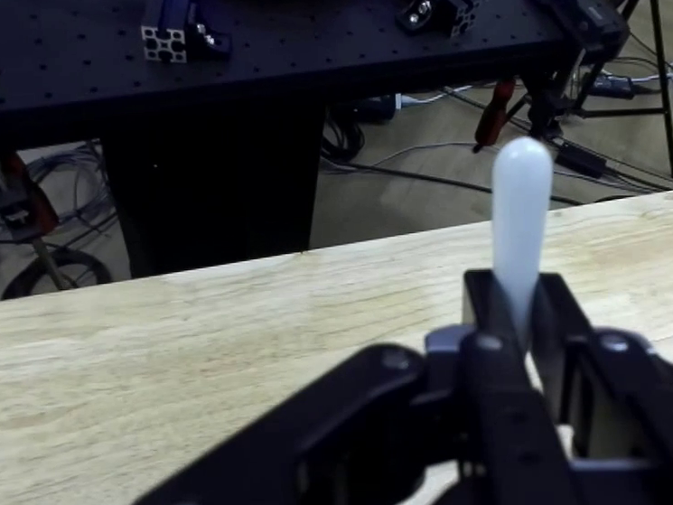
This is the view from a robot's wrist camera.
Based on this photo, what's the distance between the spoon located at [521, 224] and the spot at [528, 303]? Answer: The distance is about 2.1 centimetres.
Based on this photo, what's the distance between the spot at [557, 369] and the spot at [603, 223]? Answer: The distance is about 47.5 centimetres.
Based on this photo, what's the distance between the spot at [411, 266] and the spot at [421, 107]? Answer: The distance is about 119.0 centimetres.
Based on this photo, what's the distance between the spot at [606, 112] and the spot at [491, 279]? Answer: The distance is about 164.0 centimetres.
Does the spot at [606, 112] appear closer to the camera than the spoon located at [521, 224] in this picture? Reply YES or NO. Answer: NO
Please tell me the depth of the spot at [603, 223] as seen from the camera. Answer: Somewhere near 57.1 centimetres.
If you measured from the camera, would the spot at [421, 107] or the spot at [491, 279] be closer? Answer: The spot at [491, 279], I think.
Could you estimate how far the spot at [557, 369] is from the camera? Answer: The camera is 13.9 centimetres from the spot at [557, 369].
